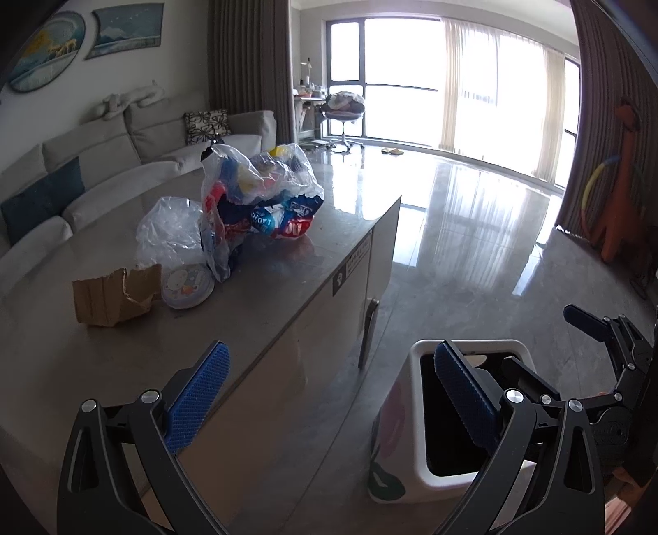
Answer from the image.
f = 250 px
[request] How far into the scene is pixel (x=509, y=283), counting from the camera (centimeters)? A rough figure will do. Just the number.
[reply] 87
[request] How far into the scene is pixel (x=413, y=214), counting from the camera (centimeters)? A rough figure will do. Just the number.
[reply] 140
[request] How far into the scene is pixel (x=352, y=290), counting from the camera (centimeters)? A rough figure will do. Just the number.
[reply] 34
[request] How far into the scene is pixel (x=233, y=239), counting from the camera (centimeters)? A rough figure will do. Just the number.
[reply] 25
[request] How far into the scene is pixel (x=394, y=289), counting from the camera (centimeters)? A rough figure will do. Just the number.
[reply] 86
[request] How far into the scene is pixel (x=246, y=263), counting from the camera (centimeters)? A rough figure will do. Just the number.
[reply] 27
